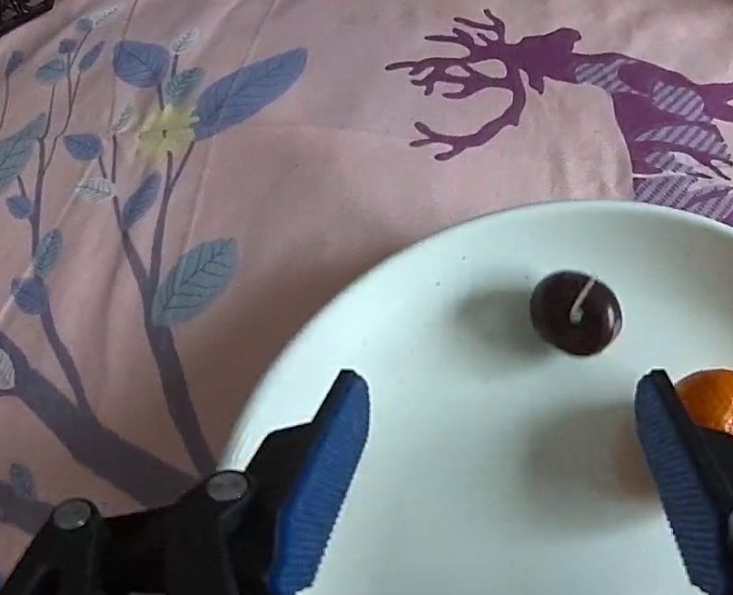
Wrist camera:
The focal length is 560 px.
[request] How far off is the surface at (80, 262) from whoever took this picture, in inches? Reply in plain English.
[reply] That's 8.9 in.
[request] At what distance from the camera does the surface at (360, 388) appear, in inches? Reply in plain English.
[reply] 4.8 in from the camera.
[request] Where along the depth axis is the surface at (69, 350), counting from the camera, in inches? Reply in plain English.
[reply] It's roughly 8.3 in from the lens.
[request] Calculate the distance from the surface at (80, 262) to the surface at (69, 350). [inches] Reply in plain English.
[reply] 1.6 in or so.
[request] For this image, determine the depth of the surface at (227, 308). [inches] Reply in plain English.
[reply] 8.3 in or so.
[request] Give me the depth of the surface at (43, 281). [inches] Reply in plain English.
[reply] Roughly 8.9 in from the viewpoint.
